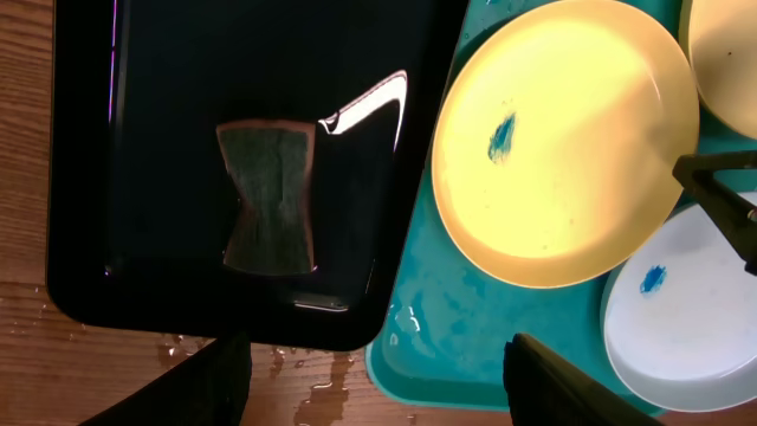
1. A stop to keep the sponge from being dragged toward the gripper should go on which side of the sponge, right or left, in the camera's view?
right
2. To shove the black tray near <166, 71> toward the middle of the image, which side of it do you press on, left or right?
left
